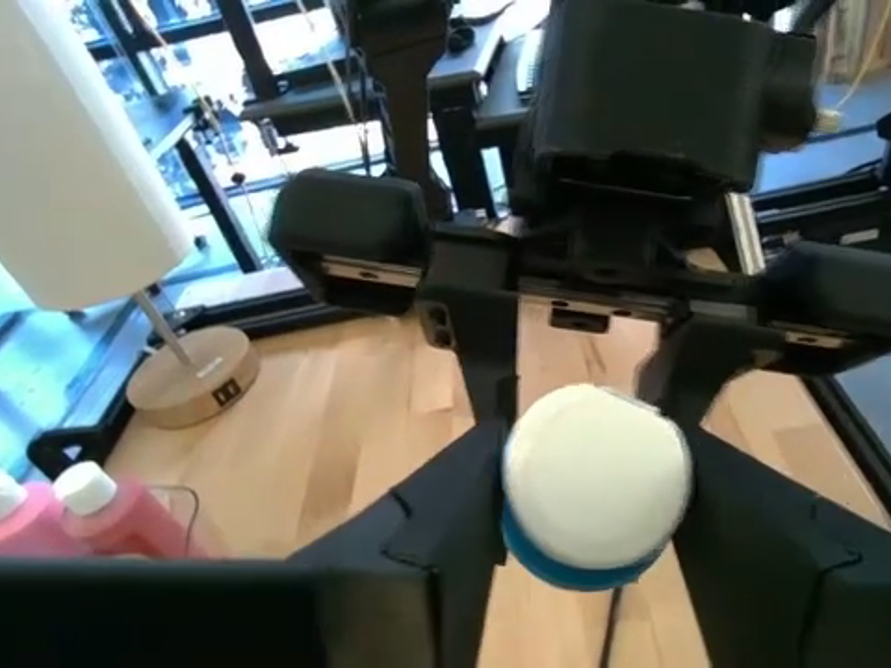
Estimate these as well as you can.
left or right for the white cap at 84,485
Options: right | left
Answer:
left
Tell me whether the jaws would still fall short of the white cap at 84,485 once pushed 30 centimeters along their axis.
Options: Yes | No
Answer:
No
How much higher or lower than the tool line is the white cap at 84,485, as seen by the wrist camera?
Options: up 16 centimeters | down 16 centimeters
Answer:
down 16 centimeters
